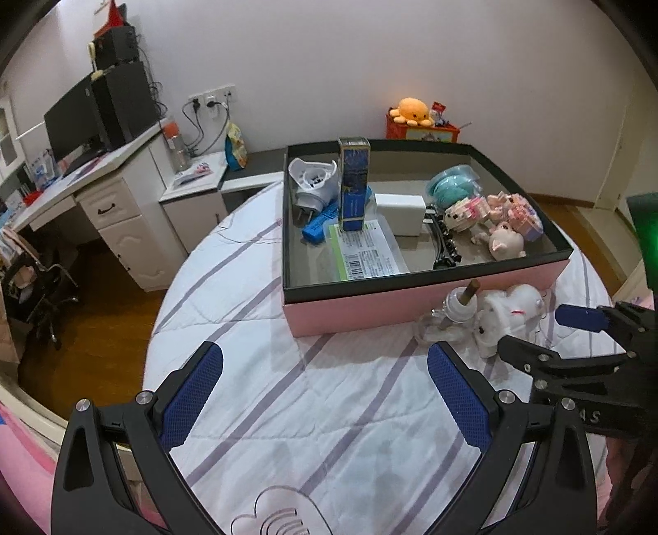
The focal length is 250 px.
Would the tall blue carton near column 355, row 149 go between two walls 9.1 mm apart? No.
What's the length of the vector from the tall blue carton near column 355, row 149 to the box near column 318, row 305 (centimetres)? 10.6 cm.
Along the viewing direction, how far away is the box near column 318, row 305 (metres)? 0.161 m.
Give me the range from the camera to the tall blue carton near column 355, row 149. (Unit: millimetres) 155 mm.
